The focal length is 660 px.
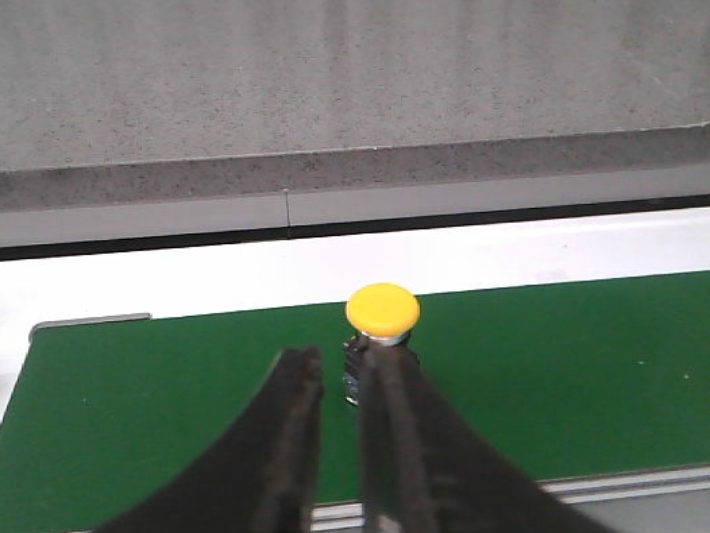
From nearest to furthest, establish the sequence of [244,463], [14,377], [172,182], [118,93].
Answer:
1. [244,463]
2. [14,377]
3. [172,182]
4. [118,93]

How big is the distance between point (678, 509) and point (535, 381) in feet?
0.388

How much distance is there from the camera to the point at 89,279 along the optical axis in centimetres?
58.1

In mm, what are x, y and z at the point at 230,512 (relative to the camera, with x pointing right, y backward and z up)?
(-12, -67, -24)

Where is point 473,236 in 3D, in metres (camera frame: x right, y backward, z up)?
(0.110, -0.620, 0.028)

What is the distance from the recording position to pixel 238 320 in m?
0.441

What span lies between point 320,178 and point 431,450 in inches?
20.04

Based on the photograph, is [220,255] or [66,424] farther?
[220,255]

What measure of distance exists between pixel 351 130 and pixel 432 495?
53.5 cm

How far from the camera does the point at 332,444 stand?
0.366 metres

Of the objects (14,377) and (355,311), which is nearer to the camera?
(355,311)

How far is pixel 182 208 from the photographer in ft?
1.948

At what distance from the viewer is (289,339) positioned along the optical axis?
0.428 meters

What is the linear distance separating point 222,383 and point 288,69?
15.93 inches

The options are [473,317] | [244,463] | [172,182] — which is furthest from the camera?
[172,182]

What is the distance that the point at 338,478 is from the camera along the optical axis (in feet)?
1.151

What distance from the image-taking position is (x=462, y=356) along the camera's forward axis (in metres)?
0.412

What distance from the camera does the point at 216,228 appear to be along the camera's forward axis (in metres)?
0.615

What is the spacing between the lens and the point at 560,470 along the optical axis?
1.153 feet

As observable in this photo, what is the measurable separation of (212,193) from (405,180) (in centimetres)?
17.2

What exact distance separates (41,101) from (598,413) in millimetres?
570

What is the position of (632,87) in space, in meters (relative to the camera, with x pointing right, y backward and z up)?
(0.269, -0.645, 0.174)

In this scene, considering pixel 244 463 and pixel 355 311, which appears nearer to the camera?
pixel 244 463
